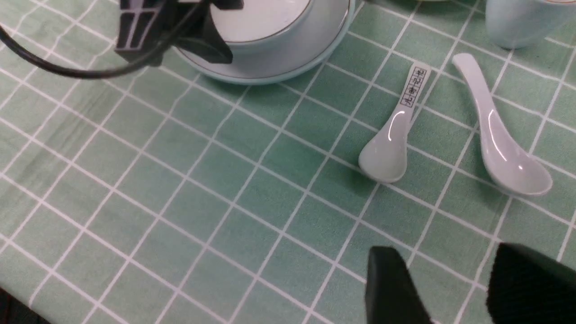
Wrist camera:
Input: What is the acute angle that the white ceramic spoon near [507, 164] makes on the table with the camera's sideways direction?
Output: 74 degrees
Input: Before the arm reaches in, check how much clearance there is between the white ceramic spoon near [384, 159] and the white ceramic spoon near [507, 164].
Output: 0.8 in
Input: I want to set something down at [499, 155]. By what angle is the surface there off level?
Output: 16 degrees
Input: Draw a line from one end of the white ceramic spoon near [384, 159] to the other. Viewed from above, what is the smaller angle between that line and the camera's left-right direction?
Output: 65 degrees
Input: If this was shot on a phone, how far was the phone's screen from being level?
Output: 21 degrees
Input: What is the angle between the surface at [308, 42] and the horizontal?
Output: 28 degrees
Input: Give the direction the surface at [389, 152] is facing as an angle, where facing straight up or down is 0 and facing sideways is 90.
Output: 22 degrees
